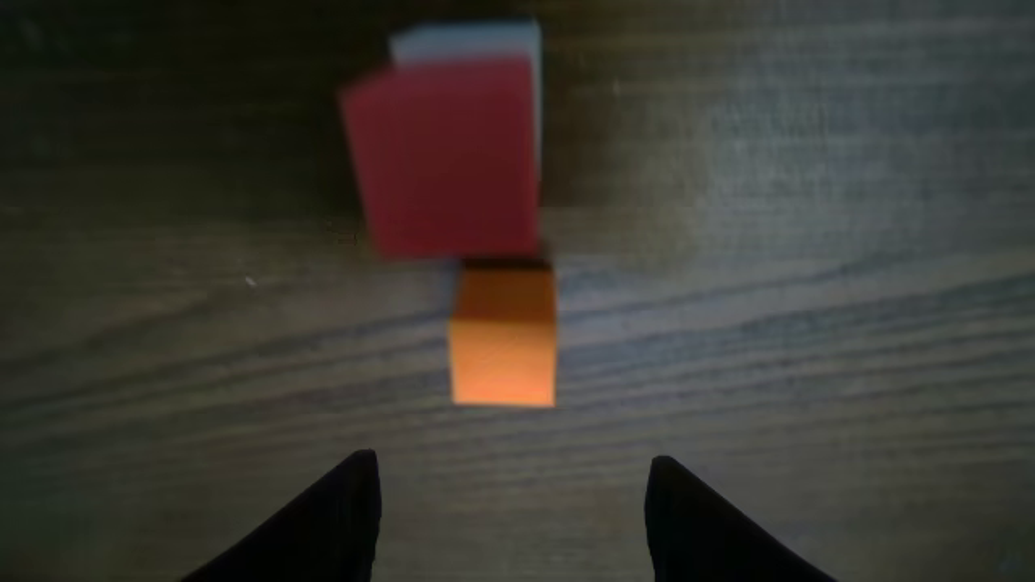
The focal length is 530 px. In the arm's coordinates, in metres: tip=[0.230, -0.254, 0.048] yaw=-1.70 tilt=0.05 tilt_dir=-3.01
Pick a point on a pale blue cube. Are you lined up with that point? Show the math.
Pale blue cube: pixel (469, 39)
Where the gripper would land: (514, 366)
Error right in the image ≈ -0.009 m
Error up in the image ≈ 0.071 m
Image right, in the arm's axes = (cos(yaw), sin(yaw)) = (cos(-1.70), sin(-1.70)) = (-0.129, -0.992)
Image up, in the arm's axes = (-sin(yaw), cos(yaw)) = (0.992, -0.129)
Move = error right × image right + error up × image up = -0.009 × (-0.129, -0.992) + 0.071 × (0.992, -0.129) = (0.072, 0.000) m
New position = tip + move = (0.230, -0.254) + (0.072, 0.000) = (0.302, -0.254) m
Length of the move = √(0.072² + 0.000²) = 0.072 m
Lined up (within 0.02 m)? 0.072 ≥ 0.02, so no
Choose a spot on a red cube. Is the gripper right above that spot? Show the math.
Red cube: pixel (445, 154)
Where the gripper would land: (514, 366)
Error right in the image ≈ -0.008 m
Error up in the image ≈ 0.059 m
Image right, in the arm's axes = (cos(yaw), sin(yaw)) = (cos(-1.70), sin(-1.70)) = (-0.129, -0.992)
Image up, in the arm's axes = (-sin(yaw), cos(yaw)) = (0.992, -0.129)
Move = error right × image right + error up × image up = -0.008 × (-0.129, -0.992) + 0.059 × (0.992, -0.129) = (0.060, 0.000) m
New position = tip + move = (0.230, -0.254) + (0.060, 0.000) = (0.290, -0.254) m
Length of the move = √(0.060² + 0.000²) = 0.060 m
Lined up (within 0.02 m)? 0.060 ≥ 0.02, so no
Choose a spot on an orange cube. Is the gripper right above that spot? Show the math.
Orange cube: pixel (503, 337)
Where the gripper would land: (514, 366)
Error right in the image ≈ -0.002 m
Error up in the image ≈ 0.009 m
Image right, in the arm's axes = (cos(yaw), sin(yaw)) = (cos(-1.70), sin(-1.70)) = (-0.129, -0.992)
Image up, in the arm's axes = (-sin(yaw), cos(yaw)) = (0.992, -0.129)
Move = error right × image right + error up × image up = -0.002 × (-0.129, -0.992) + 0.009 × (0.992, -0.129) = (0.009, 0.001) m
New position = tip + move = (0.230, -0.254) + (0.009, 0.001) = (0.239, -0.253) m
Length of the move = √(0.009² + 0.001²) = 0.009 m
Lined up (within 0.02 m)? 0.009 < 0.02, so yes
